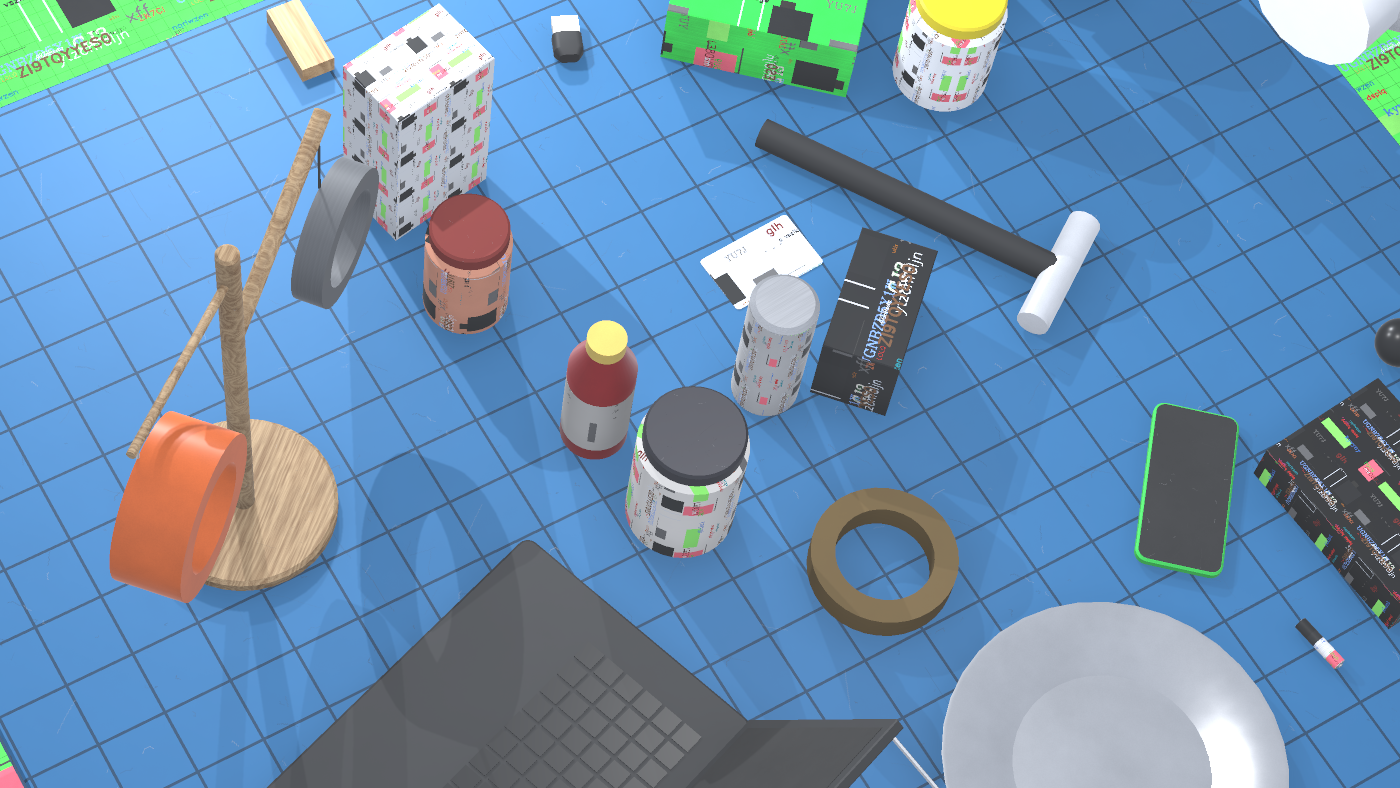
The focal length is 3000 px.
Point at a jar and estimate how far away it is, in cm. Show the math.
Position in the image: (687, 472)
Edge pixels: (633, 458), (741, 485)
Size in the image = sqrt((741 - 633)^2 + (485 - 458)^2) = 111 px
Actual size: about 8.2 cm
Depth = focal length * actual size / size in the image = 3000 * 8.2 / 111 = 221.6 cm
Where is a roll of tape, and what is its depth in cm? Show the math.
Position in the image: (178, 506)
Edge pixels: (149, 590), (205, 422)
Size in the image = sqrt((205 - 149)^2 + (590 - 422)^2) = 177 px
Actual size: about 11.2 cm
Depth = focal length * actual size / size in the image = 3000 * 11.2 / 177 = 189.8 cm
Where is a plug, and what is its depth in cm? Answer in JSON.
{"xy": [566, 38], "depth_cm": 247.4}
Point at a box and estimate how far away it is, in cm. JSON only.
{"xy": [419, 117], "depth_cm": 225.6}
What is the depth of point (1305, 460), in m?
2.324
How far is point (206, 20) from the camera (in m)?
3.336
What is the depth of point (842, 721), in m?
2.084
